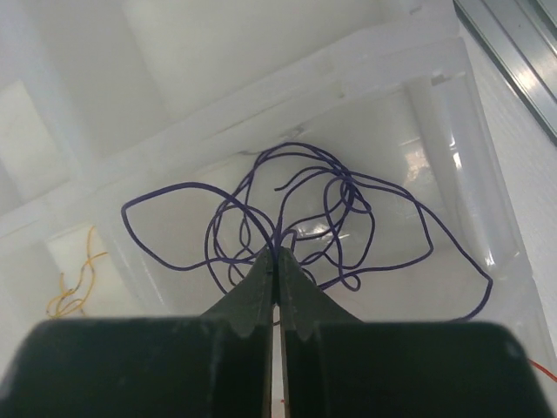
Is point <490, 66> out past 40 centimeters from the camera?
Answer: Nope
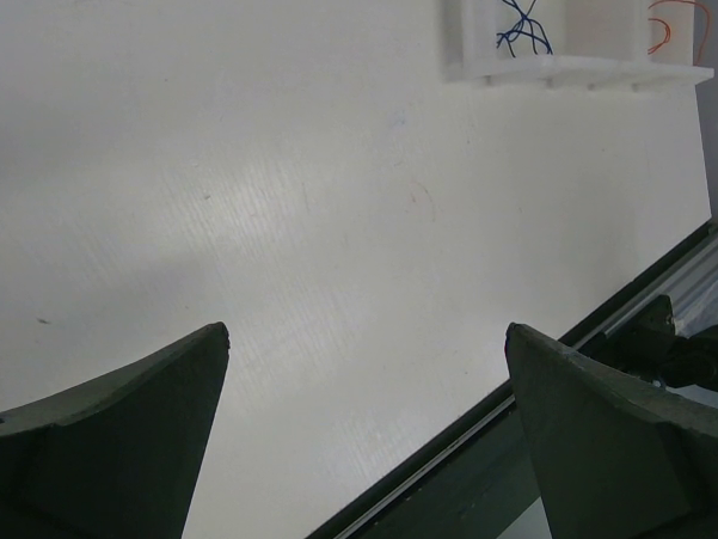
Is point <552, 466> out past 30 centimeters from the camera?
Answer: Nope
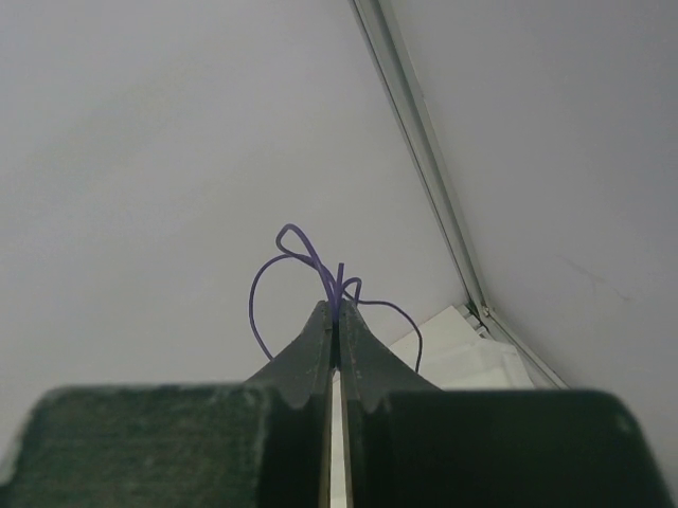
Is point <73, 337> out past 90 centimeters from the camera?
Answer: Nope
